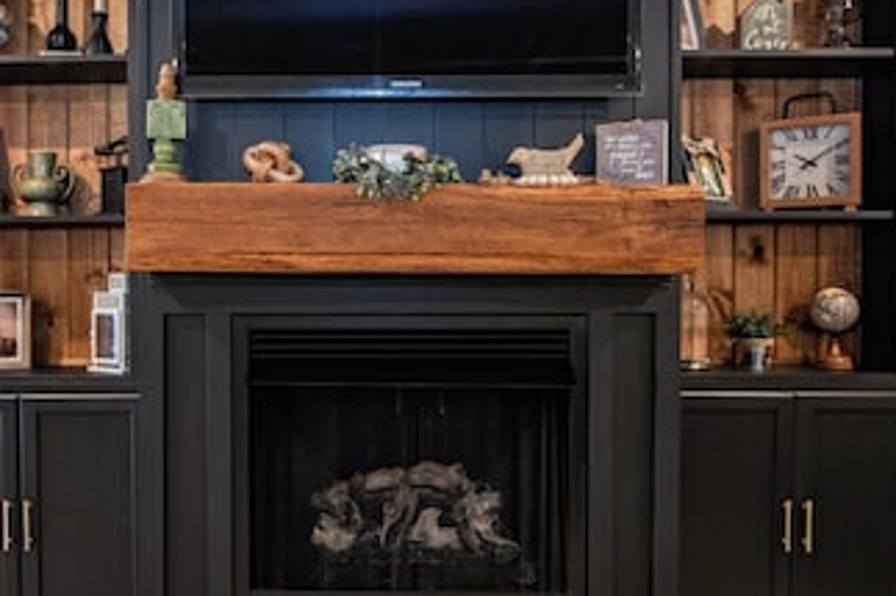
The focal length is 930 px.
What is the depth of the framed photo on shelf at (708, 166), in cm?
301.2
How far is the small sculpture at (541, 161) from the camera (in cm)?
250.8
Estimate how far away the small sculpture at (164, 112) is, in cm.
256.2
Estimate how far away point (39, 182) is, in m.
3.04
